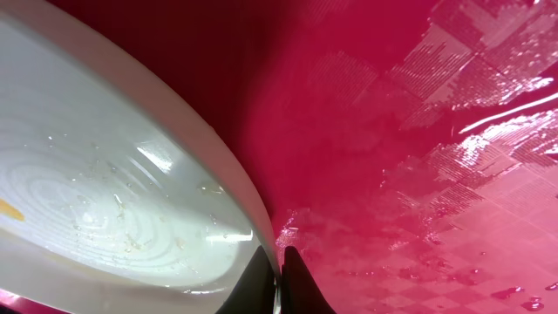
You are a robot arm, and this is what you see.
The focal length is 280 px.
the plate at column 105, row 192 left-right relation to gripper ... left
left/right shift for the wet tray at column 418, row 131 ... right: 3.6 cm
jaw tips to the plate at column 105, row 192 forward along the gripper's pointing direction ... 1.6 cm
